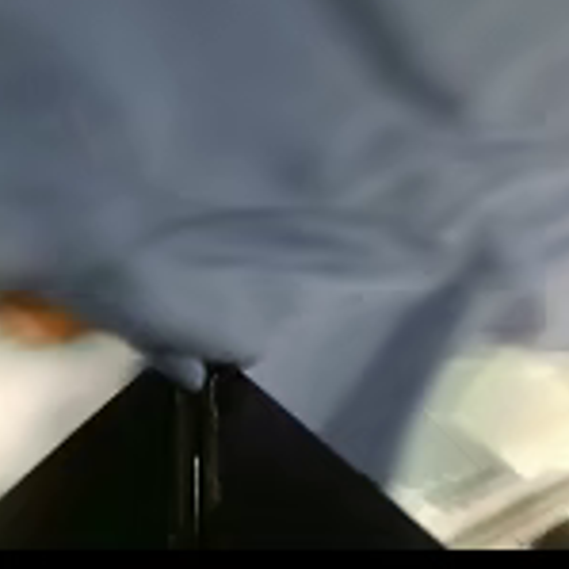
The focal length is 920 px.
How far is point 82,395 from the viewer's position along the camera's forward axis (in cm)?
18.1

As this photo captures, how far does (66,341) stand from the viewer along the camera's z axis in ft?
0.55

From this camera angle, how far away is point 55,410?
17.8 cm

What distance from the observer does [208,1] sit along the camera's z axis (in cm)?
13.4
